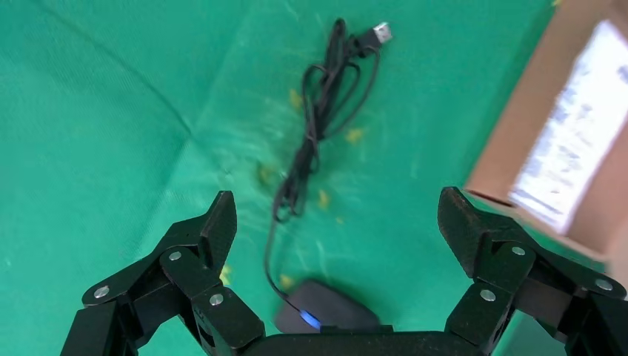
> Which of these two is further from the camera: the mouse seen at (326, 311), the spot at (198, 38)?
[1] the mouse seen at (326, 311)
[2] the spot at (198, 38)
[1]
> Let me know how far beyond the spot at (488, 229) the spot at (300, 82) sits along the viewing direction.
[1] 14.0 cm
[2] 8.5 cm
[1]
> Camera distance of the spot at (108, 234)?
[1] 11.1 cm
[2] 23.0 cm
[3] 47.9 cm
[2]
